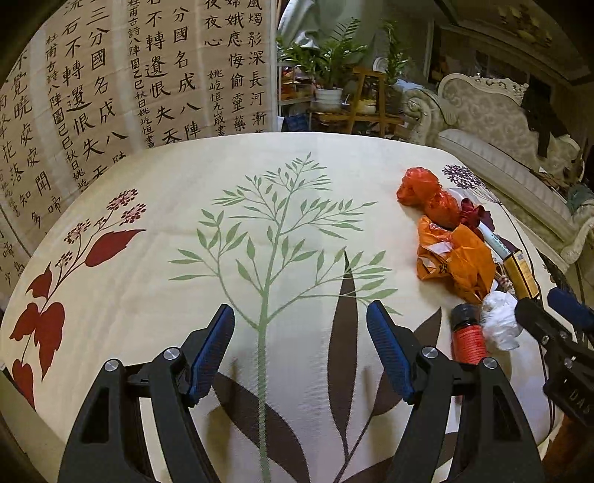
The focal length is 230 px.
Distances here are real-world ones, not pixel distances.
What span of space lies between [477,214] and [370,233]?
0.12 m

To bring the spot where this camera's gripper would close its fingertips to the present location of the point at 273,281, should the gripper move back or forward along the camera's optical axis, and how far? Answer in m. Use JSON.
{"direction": "forward", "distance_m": 0.034}

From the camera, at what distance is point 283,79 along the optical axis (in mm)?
1235

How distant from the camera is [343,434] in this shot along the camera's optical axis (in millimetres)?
93

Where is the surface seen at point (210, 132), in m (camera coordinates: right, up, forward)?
(-0.364, 0.477, 0.791)

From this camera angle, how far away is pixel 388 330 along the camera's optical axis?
8.8 cm

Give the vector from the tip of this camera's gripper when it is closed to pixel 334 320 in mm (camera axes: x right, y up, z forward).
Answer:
(23, -12, 13)

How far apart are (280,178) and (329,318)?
18.8cm

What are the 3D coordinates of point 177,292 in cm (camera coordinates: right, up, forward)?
(-9.3, -3.2, 15.4)

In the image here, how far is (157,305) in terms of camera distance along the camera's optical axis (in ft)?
0.47

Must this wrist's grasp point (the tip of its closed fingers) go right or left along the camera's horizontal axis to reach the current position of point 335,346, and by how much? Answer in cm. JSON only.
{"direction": "right", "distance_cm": 2.3}

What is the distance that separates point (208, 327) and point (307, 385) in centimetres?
6.6

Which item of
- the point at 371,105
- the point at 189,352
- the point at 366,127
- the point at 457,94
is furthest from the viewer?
the point at 457,94

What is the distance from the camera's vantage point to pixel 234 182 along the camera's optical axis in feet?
0.87

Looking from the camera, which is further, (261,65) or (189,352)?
(261,65)

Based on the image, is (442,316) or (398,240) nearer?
(442,316)

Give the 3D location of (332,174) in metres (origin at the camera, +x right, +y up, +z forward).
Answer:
(0.042, 0.097, 0.281)

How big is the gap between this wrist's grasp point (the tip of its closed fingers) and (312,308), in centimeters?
2.2

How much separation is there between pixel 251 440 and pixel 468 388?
0.11 meters

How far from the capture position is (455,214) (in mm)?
189

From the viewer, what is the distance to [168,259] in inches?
6.92

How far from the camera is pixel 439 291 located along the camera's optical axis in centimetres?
15.8

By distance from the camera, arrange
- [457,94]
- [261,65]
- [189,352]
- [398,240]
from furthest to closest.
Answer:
[457,94]
[261,65]
[398,240]
[189,352]

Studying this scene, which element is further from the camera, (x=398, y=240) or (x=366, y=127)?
(x=366, y=127)

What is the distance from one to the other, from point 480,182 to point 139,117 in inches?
38.65

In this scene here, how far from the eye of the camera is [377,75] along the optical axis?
0.89 meters

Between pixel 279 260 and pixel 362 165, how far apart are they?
212mm
